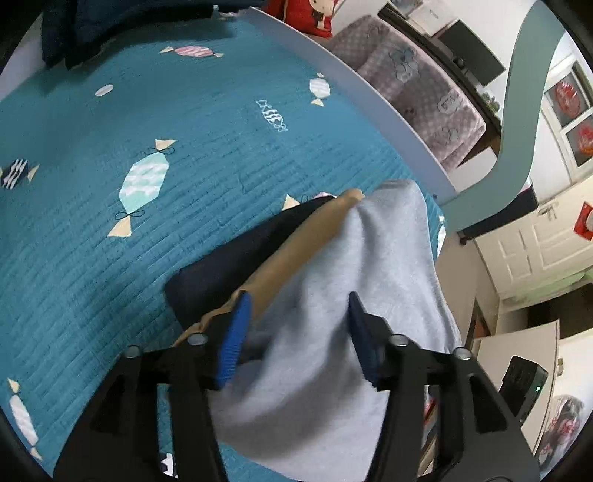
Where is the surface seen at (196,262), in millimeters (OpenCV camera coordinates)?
(-122, 29, 260)

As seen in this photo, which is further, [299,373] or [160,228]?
[160,228]

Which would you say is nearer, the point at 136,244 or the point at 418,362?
the point at 418,362

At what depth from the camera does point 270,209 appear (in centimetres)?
33.9

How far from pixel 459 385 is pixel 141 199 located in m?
0.352

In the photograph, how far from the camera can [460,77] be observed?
87.2cm

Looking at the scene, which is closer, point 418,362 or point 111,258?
point 418,362

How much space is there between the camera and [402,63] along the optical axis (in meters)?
0.442

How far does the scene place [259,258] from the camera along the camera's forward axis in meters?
0.289

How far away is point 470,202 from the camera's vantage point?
20.97 inches

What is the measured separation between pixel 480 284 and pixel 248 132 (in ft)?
7.381

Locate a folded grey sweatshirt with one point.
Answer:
[393,266]

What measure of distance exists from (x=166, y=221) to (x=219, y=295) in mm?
120

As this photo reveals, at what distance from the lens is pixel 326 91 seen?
527mm

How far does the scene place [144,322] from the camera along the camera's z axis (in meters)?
0.213

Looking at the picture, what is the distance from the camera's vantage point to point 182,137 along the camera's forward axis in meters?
0.314

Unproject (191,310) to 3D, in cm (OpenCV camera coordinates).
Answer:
(-12.3, 8.5, 23.7)

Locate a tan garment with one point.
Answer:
(297, 256)

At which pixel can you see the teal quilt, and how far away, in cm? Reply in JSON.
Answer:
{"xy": [148, 148], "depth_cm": 28.2}

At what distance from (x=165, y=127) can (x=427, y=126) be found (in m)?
0.653
